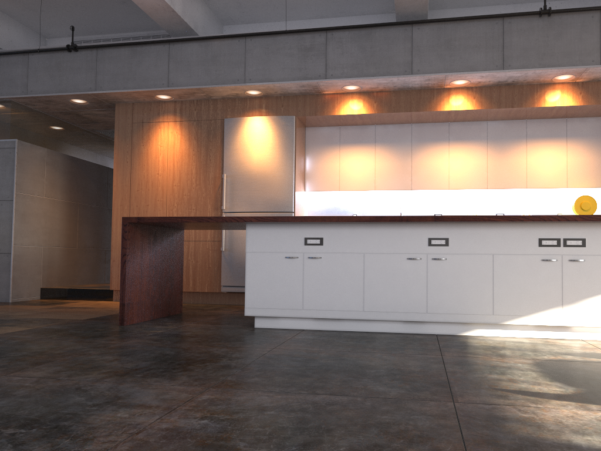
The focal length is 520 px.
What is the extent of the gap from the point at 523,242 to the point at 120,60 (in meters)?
5.38

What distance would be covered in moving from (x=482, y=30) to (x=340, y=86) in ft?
5.67

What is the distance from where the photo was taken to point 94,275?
28.0 ft

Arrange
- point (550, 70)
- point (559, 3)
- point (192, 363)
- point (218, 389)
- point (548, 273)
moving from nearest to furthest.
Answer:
1. point (218, 389)
2. point (192, 363)
3. point (548, 273)
4. point (550, 70)
5. point (559, 3)

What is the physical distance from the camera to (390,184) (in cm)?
698

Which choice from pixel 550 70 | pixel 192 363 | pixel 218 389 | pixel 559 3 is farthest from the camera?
pixel 559 3

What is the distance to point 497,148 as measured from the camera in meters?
6.75

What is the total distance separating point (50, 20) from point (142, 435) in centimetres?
754

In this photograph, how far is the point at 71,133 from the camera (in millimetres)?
8254

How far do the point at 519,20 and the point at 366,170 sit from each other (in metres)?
2.53

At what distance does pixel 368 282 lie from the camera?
432 cm

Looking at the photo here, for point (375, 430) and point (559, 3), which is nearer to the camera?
point (375, 430)

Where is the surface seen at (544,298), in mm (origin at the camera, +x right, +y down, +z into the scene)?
(1736, 483, 4068)

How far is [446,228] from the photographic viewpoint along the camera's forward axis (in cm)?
423

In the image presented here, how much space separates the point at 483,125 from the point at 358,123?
5.34ft

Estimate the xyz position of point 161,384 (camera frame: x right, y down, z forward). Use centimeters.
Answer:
(-77, 70, 247)

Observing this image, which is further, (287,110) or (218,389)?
(287,110)

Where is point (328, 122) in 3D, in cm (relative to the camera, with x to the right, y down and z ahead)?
(8, -153, 696)

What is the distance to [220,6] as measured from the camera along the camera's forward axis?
6960 mm

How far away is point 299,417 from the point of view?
6.47ft

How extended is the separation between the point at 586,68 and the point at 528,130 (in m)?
1.15

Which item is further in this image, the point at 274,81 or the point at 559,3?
the point at 559,3

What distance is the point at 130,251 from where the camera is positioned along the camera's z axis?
466cm
